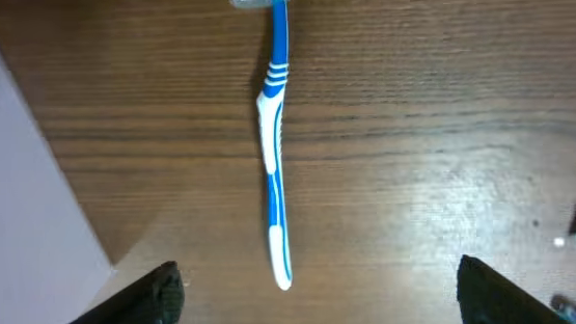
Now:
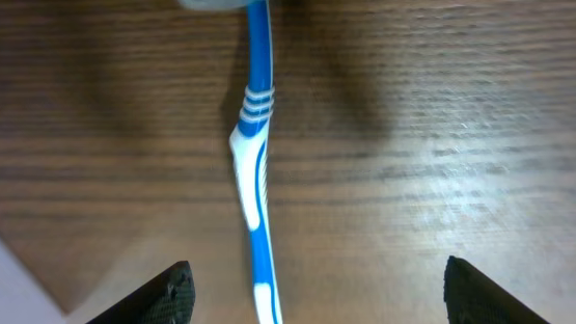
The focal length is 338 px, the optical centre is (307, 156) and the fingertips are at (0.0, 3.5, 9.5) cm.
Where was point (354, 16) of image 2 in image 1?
[342, 14]
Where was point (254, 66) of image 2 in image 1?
[276, 45]
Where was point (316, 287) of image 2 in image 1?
[318, 236]
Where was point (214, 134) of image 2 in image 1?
[243, 101]
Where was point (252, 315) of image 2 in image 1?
[267, 257]
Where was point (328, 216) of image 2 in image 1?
[327, 171]
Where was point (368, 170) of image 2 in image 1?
[357, 131]
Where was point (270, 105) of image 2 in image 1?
[286, 75]
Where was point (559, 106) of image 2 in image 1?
[491, 79]
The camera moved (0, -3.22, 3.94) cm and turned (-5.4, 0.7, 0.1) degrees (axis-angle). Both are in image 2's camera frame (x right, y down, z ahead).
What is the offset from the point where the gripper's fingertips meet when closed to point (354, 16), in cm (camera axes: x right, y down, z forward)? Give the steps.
Match in image 1: (342, 14)
Lens distortion: small
With the camera's turn undone = (342, 14) rotated by (5.4, -0.7, -0.1) degrees = (339, -25)
Parallax in y = -25 − 16 = -41 px
Pixels from centre = -25 − 156 = -181 px
Depth = (focal length × move down − pixels from centre × move ahead) ÷ parallax = (338 × (-3.22) − (-181) × 3.94) ÷ (-41) = (-1088.36 − (-713.14)) ÷ (-41) = -375.22 ÷ (-41) = 9.2 cm
Right of the camera = (x − centre x) × depth ÷ focal length = (354 − 307) × 9.2 ÷ 338 = 1.3 cm
Down from the camera = (y − centre y) × depth ÷ focal length = (16 − 156) × 9.2 ÷ 338 = -3.8 cm
From the fingertips = (right, down, depth) − fingertips = (1.3, -3.8, 9.2) − (0.0, 3.5, 9.5) = (1.3, -7.3, -0.3) cm
Between the fingers? no
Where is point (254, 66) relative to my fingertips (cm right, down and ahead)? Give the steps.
Match in image 1: (276, 45)
Lens distortion: small
With the camera's turn undone = (276, 45) rotated by (5.4, -0.7, -0.1) degrees = (270, 8)
Parallax in y = 8 − 66 = -58 px
Pixels from centre = 8 − 156 = -148 px
Depth = (focal length × move down − pixels from centre × move ahead) ÷ parallax = (338 × (-3.22) − (-148) × 3.94) ÷ (-58) = (-1088.36 − (-583.12)) ÷ (-58) = -505.24 ÷ (-58) = 8.7 cm
Right of the camera = (x − centre x) × depth ÷ focal length = (254 − 307) × 8.7 ÷ 338 = -1.4 cm
Down from the camera = (y − centre y) × depth ÷ focal length = (66 − 156) × 8.7 ÷ 338 = -2.3 cm
From the fingertips = (right, down, depth) − fingertips = (-1.4, -2.3, 8.7) − (0.0, 3.5, 9.5) = (-1.4, -5.8, -0.8) cm
Between the fingers? no
